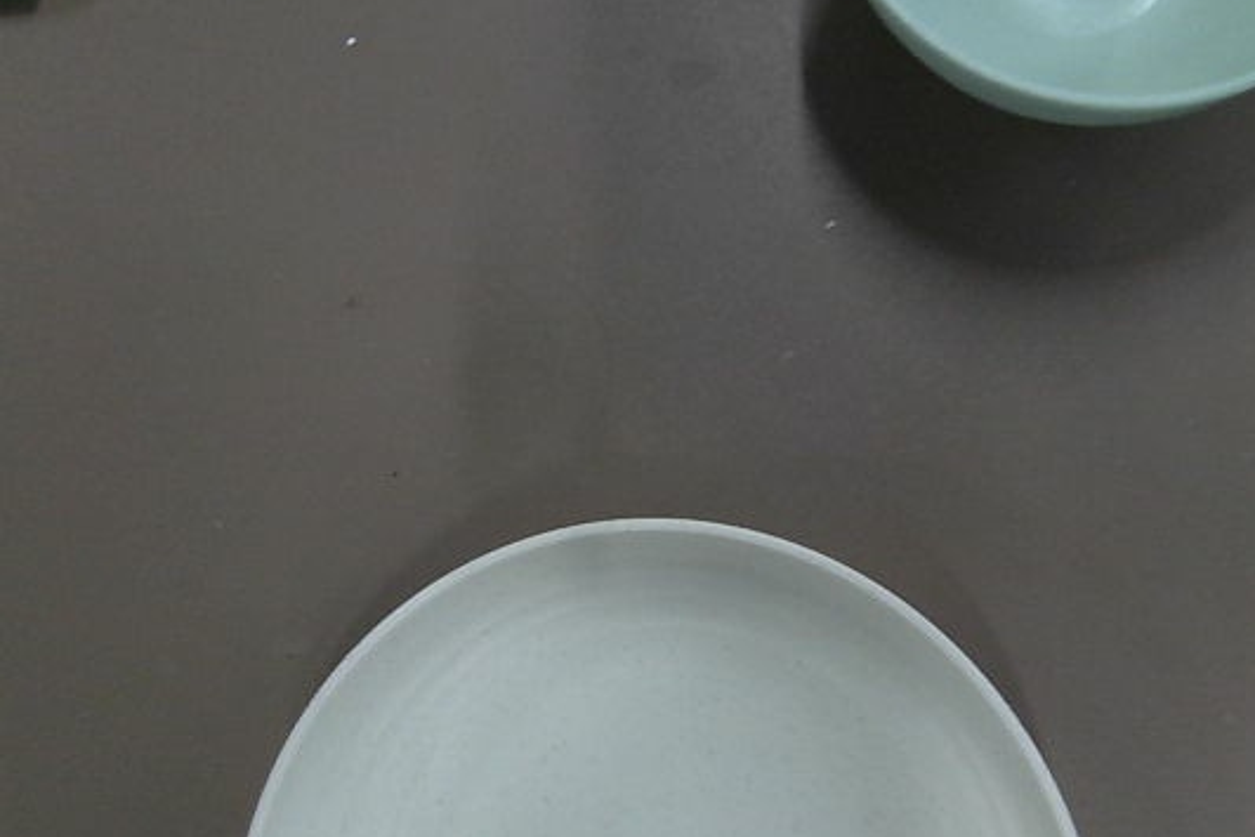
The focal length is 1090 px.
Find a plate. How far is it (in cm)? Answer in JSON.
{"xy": [638, 739], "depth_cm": 24.4}
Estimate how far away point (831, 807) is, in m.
0.238
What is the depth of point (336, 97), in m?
0.272
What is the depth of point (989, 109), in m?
0.258
